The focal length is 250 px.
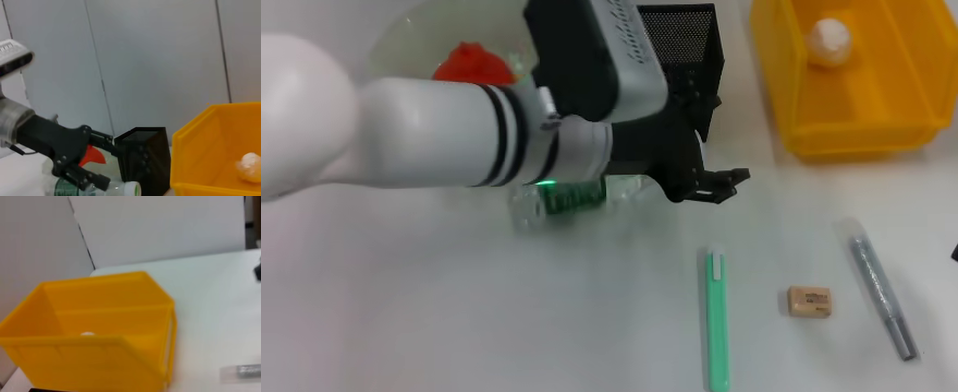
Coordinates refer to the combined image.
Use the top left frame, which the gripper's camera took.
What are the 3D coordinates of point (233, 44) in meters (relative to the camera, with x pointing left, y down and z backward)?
(-0.223, -0.120, -0.554)

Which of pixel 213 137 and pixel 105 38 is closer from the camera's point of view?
pixel 213 137

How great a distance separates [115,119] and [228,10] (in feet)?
1.511

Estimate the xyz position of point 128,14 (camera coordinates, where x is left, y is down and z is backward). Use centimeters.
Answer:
(1.4, -23.4, -69.2)

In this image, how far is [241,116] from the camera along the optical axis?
479 millimetres

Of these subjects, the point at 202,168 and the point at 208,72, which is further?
the point at 208,72

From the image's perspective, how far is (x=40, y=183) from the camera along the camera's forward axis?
61.7cm

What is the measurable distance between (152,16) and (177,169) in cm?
43.6

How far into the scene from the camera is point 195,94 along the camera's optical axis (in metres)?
0.636

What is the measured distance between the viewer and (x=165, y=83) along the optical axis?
26.60 inches

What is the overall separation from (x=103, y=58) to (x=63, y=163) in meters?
0.487

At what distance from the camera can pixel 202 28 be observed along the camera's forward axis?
58.6 cm

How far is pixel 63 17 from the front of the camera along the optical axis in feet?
2.736

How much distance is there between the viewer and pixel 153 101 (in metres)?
0.714

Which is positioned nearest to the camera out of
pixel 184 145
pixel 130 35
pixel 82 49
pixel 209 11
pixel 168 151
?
pixel 184 145

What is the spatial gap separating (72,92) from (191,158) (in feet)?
1.987

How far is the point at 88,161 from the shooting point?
0.566 m
